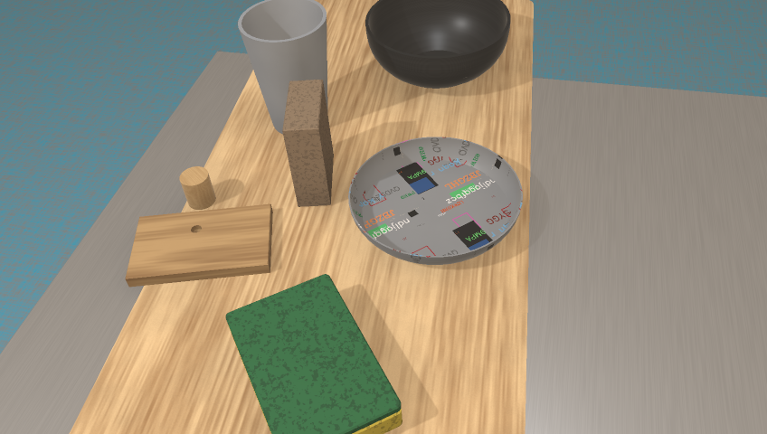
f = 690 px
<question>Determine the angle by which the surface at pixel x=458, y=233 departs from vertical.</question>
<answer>90°</answer>
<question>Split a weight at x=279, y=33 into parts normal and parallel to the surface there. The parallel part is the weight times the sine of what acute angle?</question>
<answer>84°</answer>
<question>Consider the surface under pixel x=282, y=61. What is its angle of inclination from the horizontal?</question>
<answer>84°</answer>
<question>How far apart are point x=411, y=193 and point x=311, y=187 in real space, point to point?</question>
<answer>7.8 cm</answer>
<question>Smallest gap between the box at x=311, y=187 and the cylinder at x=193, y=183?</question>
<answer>6.8 cm</answer>
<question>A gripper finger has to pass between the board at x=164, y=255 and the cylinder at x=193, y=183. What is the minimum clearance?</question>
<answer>1.1 cm</answer>
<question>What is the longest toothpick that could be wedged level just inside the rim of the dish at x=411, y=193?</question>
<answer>12.8 cm</answer>
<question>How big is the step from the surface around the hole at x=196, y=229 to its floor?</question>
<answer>0.4 cm</answer>
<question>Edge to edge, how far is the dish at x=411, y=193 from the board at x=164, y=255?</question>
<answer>6.3 cm</answer>
